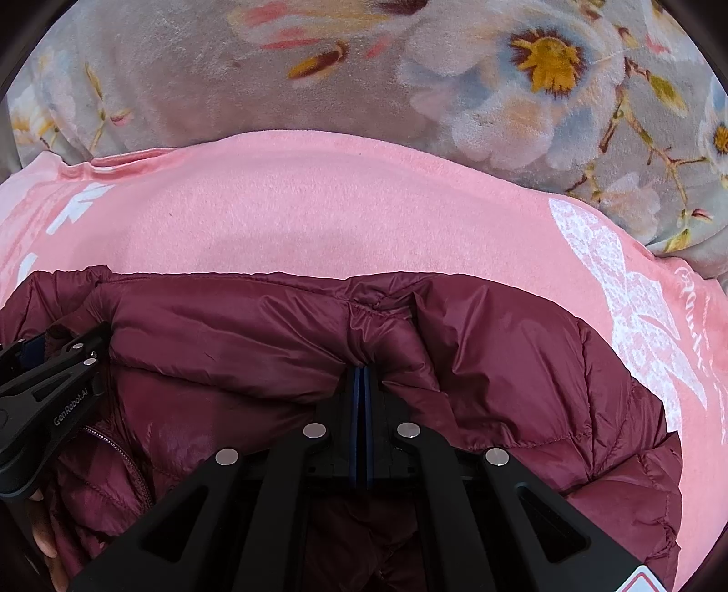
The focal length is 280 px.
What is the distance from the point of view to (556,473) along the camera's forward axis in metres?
0.073

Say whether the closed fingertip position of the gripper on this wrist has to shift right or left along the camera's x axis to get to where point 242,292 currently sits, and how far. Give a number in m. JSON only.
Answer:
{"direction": "left", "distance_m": 0.053}

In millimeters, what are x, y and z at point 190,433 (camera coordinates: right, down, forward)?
(-69, 50, 87)

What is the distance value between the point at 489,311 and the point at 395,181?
0.439ft

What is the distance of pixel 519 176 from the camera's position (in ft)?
0.806

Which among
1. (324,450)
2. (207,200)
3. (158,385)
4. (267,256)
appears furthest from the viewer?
(207,200)

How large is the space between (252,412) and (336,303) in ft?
0.183

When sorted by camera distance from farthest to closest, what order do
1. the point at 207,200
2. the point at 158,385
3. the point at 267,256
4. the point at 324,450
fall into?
1. the point at 207,200
2. the point at 267,256
3. the point at 158,385
4. the point at 324,450

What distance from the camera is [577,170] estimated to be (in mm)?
217

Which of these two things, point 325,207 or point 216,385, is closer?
point 216,385

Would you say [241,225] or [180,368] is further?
[241,225]

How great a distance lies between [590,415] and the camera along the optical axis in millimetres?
88

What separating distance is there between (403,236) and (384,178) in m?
0.066

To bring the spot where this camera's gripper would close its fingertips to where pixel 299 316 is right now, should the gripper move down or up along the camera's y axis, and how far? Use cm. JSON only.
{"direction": "up", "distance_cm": 3.2}

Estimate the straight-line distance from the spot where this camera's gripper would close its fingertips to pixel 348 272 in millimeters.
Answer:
56

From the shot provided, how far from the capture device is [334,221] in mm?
160

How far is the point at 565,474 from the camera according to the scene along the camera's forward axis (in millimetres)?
73

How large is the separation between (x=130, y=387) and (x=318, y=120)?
257 millimetres

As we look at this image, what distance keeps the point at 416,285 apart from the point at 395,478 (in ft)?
0.249

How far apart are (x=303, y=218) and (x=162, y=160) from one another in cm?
23.5

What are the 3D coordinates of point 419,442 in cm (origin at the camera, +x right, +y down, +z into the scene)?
(1.5, 3.7, 7.0)

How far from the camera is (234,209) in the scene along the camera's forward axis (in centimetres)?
16.1

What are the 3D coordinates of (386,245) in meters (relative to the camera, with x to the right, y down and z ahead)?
(0.012, -0.034, 0.153)

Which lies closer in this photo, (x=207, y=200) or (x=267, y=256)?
(x=267, y=256)

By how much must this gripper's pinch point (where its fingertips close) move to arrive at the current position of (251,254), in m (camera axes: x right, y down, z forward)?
(-0.063, -0.064, 0.014)

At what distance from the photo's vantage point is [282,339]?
0.108 meters

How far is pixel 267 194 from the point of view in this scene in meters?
0.170
